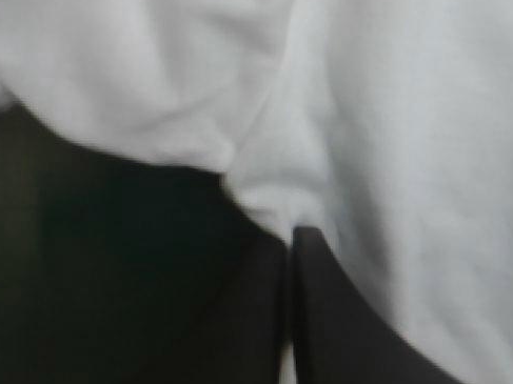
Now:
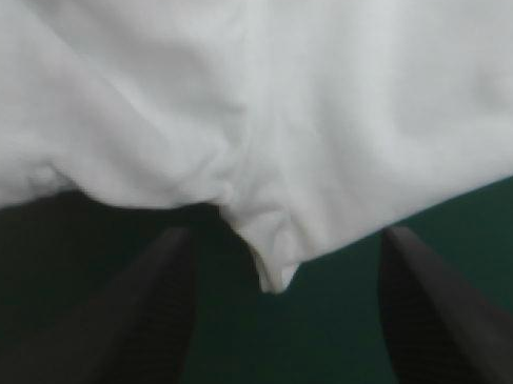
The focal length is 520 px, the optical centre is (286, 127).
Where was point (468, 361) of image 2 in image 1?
on the gripper
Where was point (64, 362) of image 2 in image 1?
on the gripper
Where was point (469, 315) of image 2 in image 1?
on the gripper
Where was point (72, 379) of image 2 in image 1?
on the gripper
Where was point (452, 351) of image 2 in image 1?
on the gripper
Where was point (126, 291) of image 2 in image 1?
on the gripper
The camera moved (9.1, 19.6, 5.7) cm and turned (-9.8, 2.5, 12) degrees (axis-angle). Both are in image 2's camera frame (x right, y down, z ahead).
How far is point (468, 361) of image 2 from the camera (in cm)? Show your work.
Same point in image 1: it moves with the camera, so can't triangulate
Estimated depth ≈ 6.9 cm
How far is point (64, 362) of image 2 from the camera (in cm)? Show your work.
Same point in image 1: it moves with the camera, so can't triangulate
Estimated depth ≈ 6.8 cm
